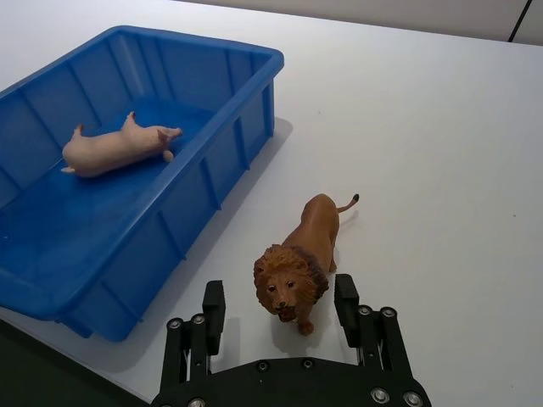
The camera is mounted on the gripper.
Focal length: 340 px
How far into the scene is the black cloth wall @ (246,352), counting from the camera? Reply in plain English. I can't find the black cloth wall in this picture.
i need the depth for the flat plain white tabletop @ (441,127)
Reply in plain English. Along the camera's viewing axis, the flat plain white tabletop @ (441,127) is 30.8 cm out.
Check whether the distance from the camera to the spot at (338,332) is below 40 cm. Yes
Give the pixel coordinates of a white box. I don't see a white box.
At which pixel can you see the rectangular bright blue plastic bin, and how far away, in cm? (222,162), 23.8 cm
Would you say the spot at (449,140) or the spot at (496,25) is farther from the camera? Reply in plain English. Depth comparison of the spot at (449,140) and the spot at (496,25): the farther is the spot at (496,25).
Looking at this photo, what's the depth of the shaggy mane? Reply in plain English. The camera is separated from the shaggy mane by 15.0 cm.
